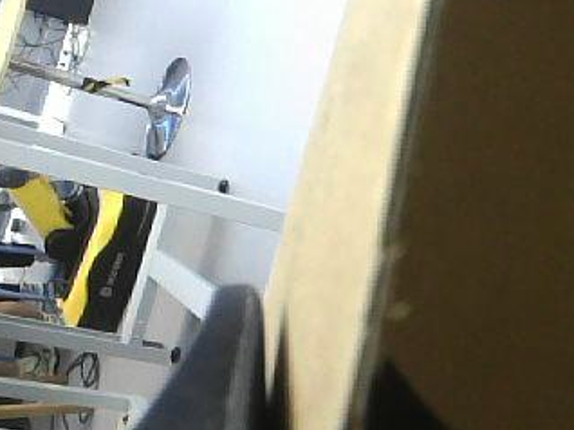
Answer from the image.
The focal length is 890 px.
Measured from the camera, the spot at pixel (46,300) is 139.7 inches away.
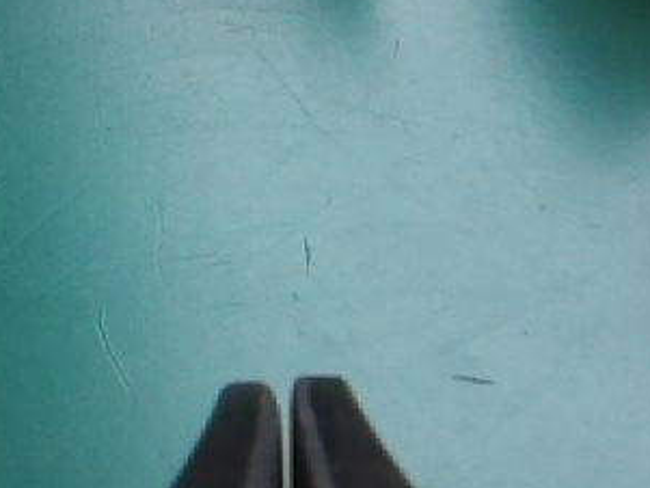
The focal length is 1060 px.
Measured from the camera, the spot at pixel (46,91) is 10.8 inches away.
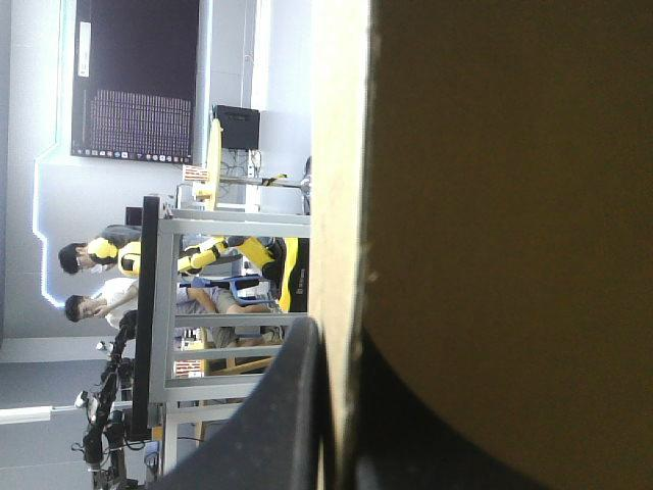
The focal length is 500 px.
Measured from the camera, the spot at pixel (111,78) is 214.0 inches away.
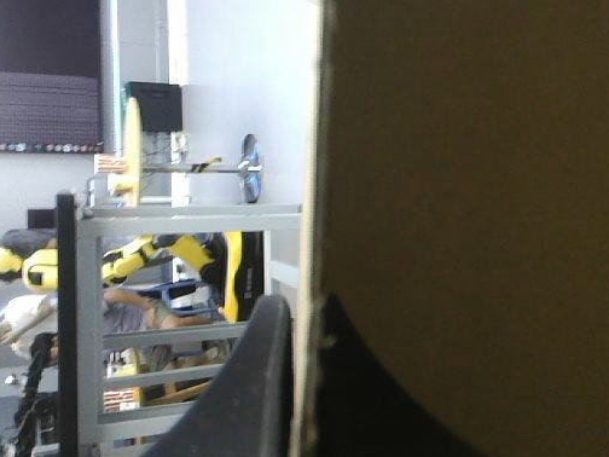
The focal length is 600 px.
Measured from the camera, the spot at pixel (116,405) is 113.9 inches away.
